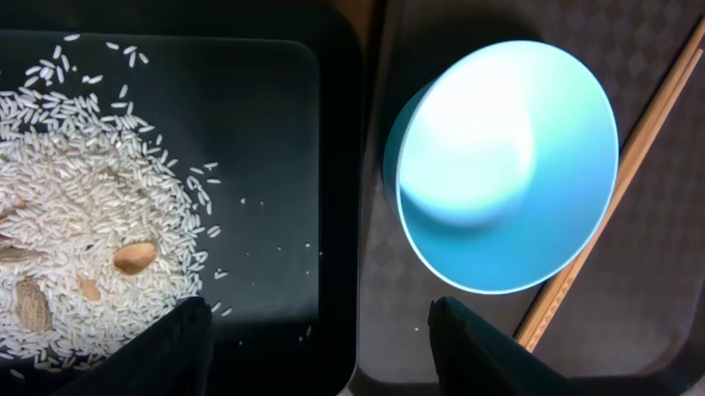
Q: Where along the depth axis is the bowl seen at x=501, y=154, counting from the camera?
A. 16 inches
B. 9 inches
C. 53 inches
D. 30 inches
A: B. 9 inches
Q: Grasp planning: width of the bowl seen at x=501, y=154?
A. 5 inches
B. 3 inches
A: A. 5 inches
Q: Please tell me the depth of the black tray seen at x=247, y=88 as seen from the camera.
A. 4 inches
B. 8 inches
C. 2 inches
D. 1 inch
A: B. 8 inches
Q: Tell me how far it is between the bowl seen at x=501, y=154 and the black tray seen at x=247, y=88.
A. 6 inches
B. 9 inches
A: A. 6 inches
